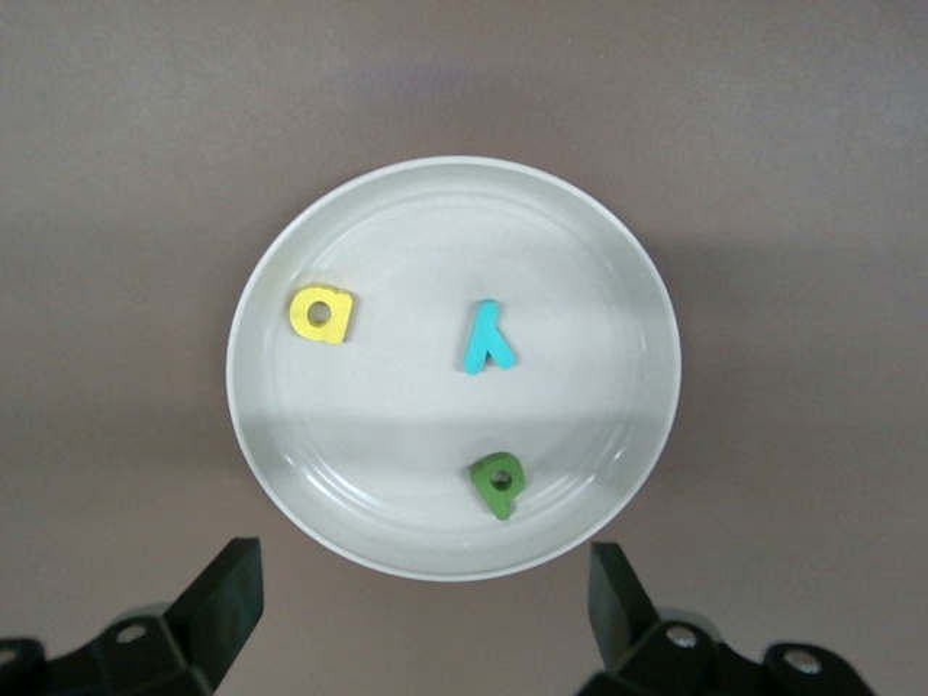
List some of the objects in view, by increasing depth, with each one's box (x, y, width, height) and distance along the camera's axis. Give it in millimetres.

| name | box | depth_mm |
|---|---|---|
| yellow letter | [289, 284, 63, 60] | 253 |
| blue letter | [464, 300, 52, 76] | 256 |
| white plate | [226, 157, 454, 423] | 269 |
| green letter | [470, 452, 55, 69] | 284 |

